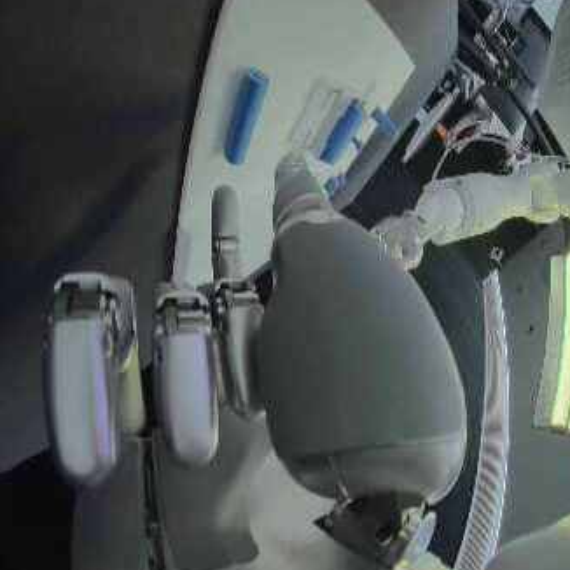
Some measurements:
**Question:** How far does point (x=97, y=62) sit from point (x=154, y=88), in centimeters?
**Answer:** 3.2 cm.

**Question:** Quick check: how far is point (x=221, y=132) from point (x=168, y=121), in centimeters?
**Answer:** 3.9 cm.

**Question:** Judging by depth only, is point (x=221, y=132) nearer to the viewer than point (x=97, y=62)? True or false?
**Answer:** False.

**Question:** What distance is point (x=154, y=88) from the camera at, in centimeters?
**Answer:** 8.4 cm.

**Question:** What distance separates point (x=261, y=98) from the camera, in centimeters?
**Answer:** 11.9 cm.

